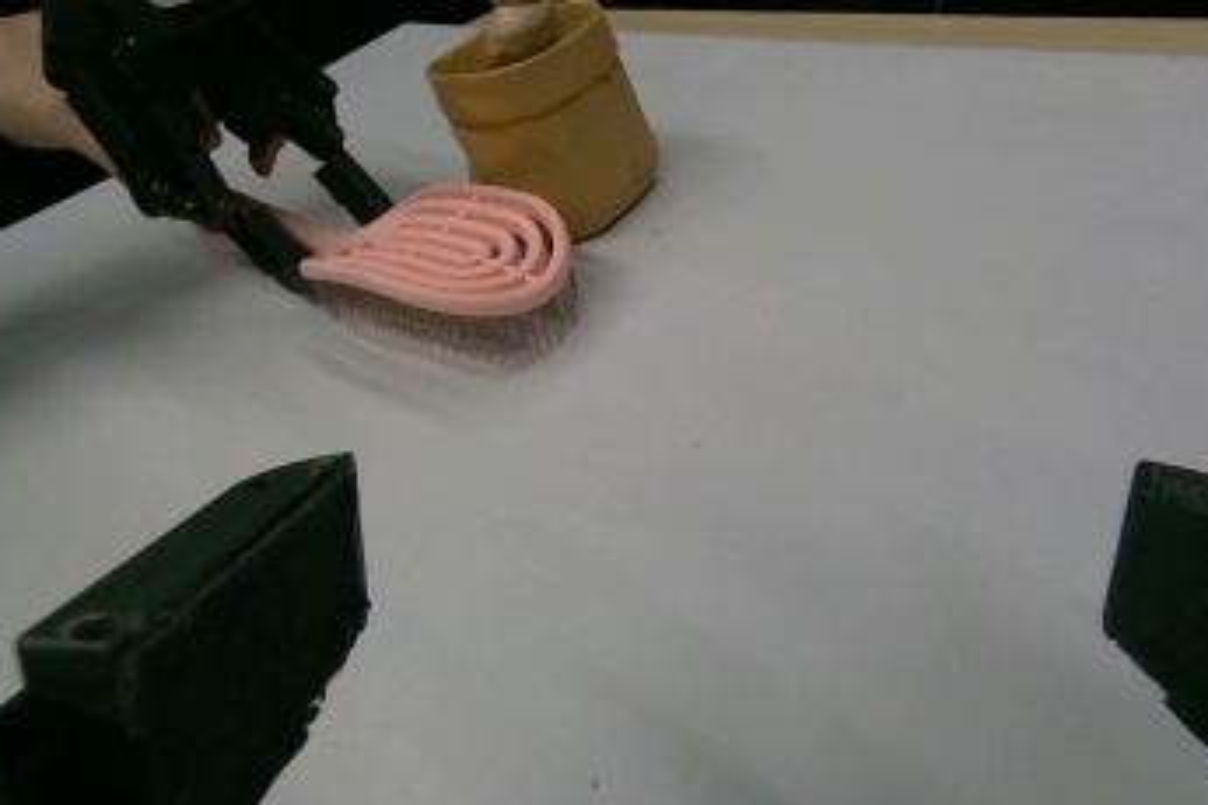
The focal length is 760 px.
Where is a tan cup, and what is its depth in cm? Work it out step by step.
Location: (547, 120)
Edge pixels: (523, 61), (596, 232)
Size in the image = √((596 − 523)² + (232 − 61)²) = 186 px
Real size ≈ 7.3 cm
Distance = focal length × real size / size in the image = 760 × 7.3 / 186 = 29.8 cm
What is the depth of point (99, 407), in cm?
32.3
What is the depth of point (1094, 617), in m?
0.165
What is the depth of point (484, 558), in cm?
21.6
